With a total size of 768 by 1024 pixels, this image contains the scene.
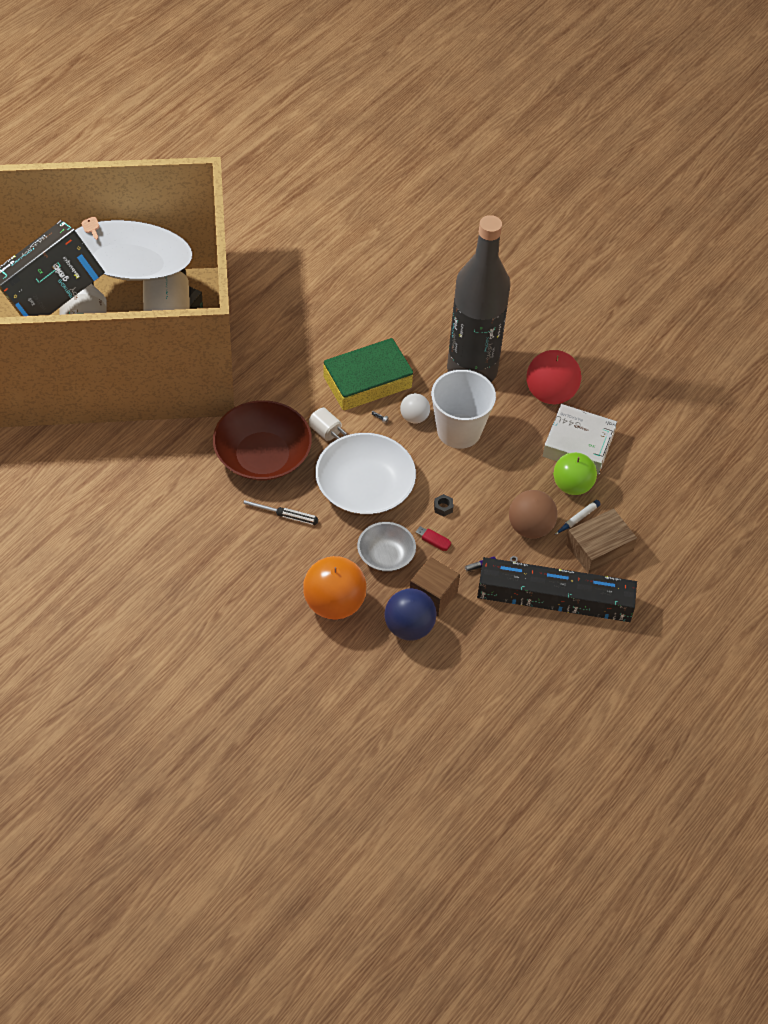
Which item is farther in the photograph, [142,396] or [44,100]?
[44,100]

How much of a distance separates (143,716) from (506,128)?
4.001ft

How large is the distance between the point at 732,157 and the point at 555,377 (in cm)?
63.2

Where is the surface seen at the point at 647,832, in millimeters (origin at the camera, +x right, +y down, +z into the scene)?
(326, 396, 2087)

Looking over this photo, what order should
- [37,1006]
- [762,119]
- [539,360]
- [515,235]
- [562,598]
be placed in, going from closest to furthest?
[37,1006] → [562,598] → [539,360] → [515,235] → [762,119]

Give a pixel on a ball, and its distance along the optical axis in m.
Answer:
(533,514), 2.282 m

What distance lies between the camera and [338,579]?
2.19m

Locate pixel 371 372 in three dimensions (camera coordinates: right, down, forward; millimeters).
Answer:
(-18, -202, 2444)

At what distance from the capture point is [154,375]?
2.34 metres

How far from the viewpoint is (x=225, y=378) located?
2364 mm

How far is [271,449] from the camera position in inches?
94.40

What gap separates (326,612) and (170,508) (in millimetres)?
292

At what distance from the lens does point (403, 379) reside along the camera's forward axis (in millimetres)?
2450

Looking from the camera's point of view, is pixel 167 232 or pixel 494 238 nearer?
pixel 494 238

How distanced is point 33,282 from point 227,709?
62.8 centimetres

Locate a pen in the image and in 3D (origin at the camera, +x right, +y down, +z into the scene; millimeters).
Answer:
(579, 516), at (272, 6, 2345)

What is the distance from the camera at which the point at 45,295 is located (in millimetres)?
2271

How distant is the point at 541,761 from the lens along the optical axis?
84.15 inches

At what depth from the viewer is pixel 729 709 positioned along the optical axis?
86.24 inches
